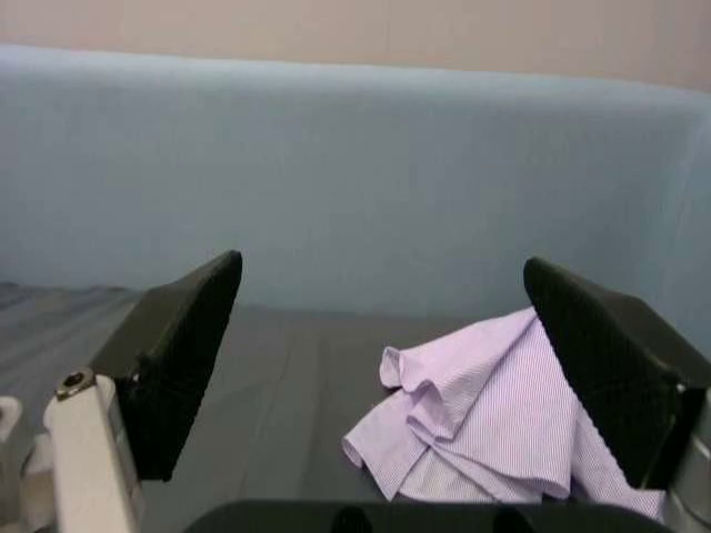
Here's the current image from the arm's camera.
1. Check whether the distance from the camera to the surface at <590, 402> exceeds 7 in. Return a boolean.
False
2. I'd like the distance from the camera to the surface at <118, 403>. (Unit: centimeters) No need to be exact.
7 cm.
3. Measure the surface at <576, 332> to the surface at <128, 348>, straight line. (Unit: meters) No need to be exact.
0.12 m.
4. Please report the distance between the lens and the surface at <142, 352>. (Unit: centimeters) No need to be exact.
8 cm.
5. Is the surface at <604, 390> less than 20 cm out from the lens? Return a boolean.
True
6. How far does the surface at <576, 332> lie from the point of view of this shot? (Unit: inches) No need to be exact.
4 in.
